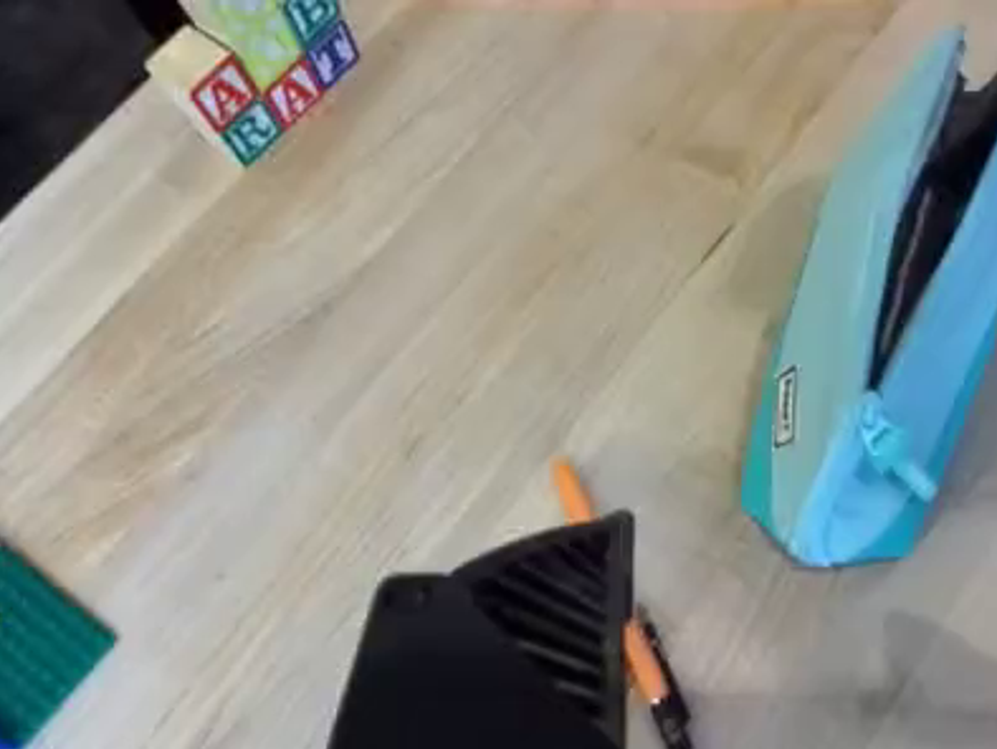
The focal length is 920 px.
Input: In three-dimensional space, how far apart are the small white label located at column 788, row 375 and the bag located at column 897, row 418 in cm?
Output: 5.3 centimeters
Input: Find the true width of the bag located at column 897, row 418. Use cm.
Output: I'd say 8.5 centimeters.
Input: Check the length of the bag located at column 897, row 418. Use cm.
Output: It's 20.9 centimeters long.
